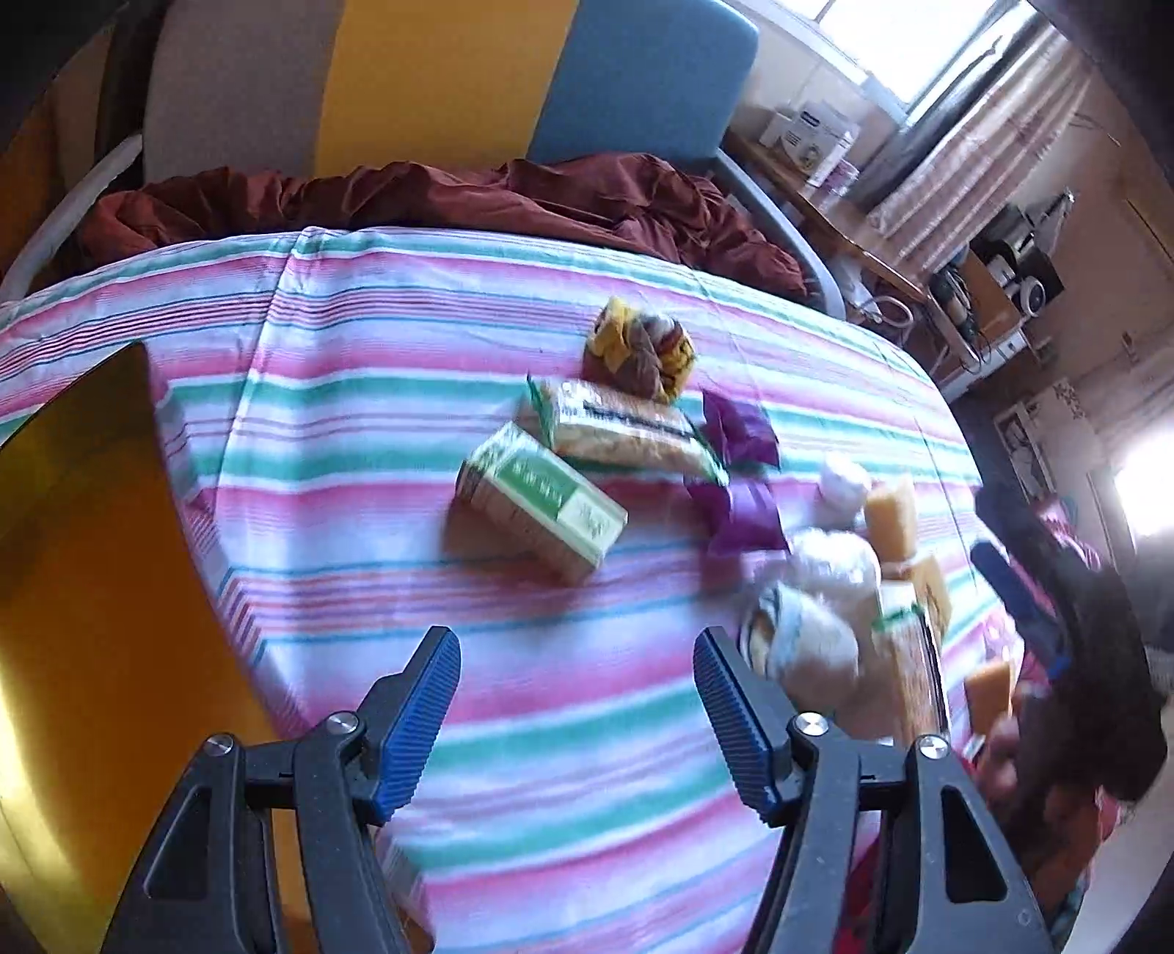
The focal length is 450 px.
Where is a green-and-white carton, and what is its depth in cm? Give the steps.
Pixel: (540, 503)
Opposite edges: (474, 451), (606, 553)
Apparent size = √((606 - 474)² + (553 - 451)²) = 167 px
Physical size ≈ 7.2 cm
Depth = focal length · physical size / apparent size = 450 · 7.2 / 167 = 19.4 cm
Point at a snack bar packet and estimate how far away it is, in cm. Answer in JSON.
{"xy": [624, 430], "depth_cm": 22.9}
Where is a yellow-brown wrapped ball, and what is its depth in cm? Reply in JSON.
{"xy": [643, 353], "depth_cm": 23.8}
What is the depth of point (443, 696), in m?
0.100
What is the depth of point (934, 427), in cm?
48.9
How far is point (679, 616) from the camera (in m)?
0.226
